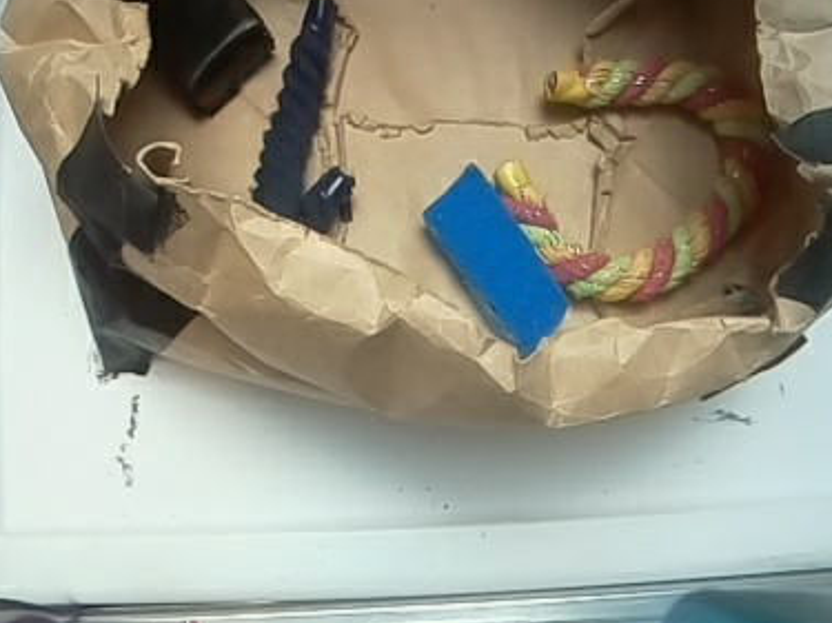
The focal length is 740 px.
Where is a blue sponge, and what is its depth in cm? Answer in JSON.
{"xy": [493, 260], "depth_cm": 27.6}
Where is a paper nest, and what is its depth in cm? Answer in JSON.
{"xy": [345, 313], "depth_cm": 18.4}
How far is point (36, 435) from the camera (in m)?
0.292
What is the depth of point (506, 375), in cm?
18.8
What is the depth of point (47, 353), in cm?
29.5
